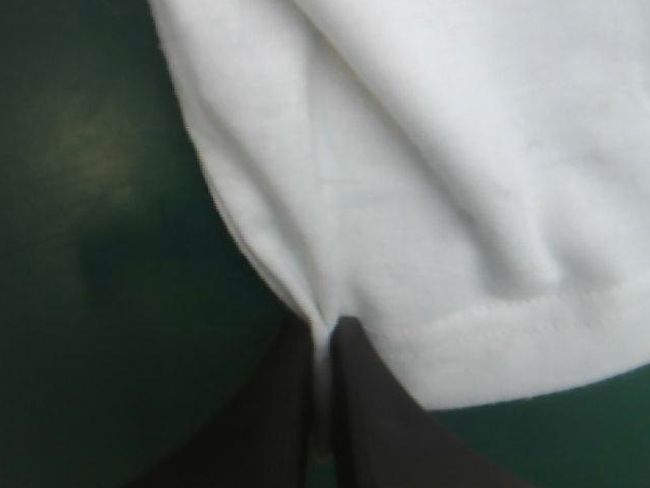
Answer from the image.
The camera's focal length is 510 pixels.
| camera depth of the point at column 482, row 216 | 10 cm. |
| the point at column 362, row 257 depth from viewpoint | 10 cm. |
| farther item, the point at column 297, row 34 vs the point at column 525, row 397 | The point at column 525, row 397. |
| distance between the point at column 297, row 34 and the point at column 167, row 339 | 7 cm. |
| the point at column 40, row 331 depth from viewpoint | 11 cm. |
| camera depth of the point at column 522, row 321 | 11 cm. |
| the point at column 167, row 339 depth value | 11 cm. |
